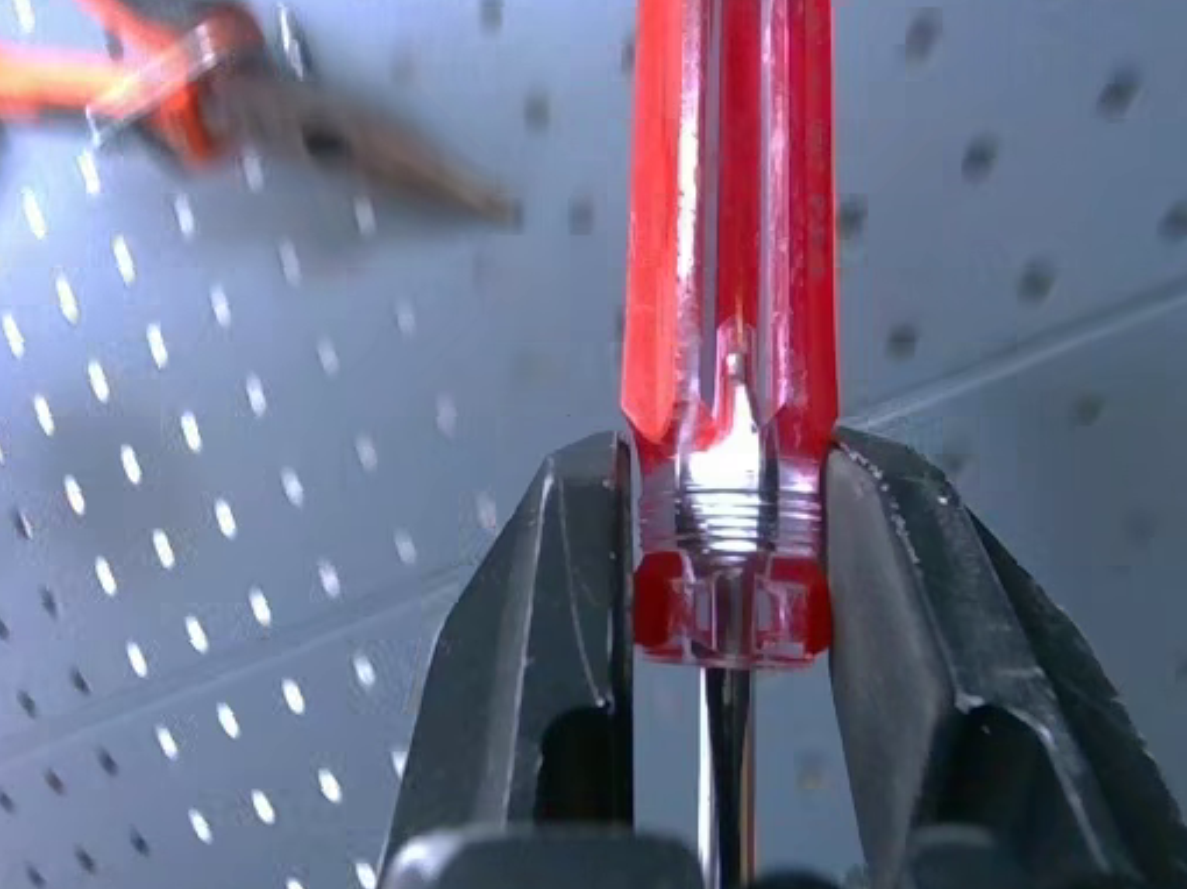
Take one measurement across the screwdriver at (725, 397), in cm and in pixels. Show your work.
Actual size ≈ 2.4 cm
Opposite edges: (622, 397), (836, 397)
Apparent size = 836 - 622 = 214 px
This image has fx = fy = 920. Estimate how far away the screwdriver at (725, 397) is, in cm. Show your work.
Depth = focal length × actual size / apparent size = 920 × 2.4 / 214 = 10.3 cm
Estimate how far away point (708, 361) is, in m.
0.100
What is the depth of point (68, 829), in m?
0.265
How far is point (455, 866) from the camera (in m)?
0.052
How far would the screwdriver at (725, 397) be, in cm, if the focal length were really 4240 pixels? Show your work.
Depth = focal length × actual size / apparent size = 4240 × 2.4 / 214 = 47.6 cm
